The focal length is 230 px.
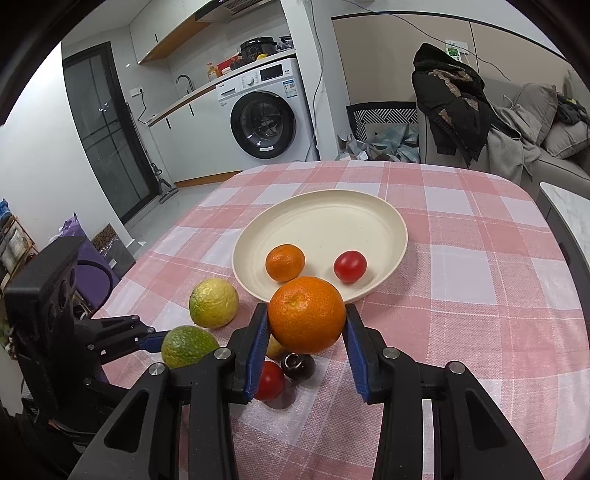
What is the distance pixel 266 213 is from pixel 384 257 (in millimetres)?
169

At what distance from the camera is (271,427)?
132 mm

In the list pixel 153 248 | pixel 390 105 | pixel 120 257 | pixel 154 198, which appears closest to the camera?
pixel 153 248

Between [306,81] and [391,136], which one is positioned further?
[391,136]

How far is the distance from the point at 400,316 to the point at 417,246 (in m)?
0.094

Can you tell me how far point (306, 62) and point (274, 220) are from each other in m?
1.181

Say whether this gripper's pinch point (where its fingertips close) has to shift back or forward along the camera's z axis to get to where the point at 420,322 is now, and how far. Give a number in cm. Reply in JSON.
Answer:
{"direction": "forward", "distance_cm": 4.0}

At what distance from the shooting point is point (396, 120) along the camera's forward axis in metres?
1.383

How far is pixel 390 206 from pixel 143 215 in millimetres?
2451

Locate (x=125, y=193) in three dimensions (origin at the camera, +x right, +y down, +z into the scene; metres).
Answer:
(-1.825, -0.632, 1.678)

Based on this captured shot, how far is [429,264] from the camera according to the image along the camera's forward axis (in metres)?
0.211

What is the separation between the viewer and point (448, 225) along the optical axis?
0.810 feet

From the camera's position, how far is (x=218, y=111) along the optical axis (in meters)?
1.340

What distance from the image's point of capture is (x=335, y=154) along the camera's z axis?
1291 mm

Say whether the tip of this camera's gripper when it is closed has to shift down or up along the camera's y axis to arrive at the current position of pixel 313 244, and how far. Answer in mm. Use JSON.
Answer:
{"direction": "up", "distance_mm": 50}

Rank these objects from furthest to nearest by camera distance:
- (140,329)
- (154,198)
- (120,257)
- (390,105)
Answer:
(154,198), (390,105), (120,257), (140,329)

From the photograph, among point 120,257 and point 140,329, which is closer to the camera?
point 140,329

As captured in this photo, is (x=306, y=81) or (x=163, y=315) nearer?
(x=163, y=315)

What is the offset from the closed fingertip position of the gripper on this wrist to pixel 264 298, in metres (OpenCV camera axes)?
(-0.041, 0.004, 0.083)

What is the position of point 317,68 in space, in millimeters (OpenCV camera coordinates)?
(61, -1027, 928)

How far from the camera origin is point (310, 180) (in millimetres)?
418

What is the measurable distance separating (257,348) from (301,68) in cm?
138.4

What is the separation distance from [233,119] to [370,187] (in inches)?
52.38

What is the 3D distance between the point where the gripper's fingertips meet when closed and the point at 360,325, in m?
0.039

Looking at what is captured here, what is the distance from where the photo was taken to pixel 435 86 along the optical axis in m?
0.626

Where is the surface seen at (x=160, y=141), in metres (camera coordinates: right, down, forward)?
(-1.494, -1.175, 1.745)

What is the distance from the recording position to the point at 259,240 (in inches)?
11.49
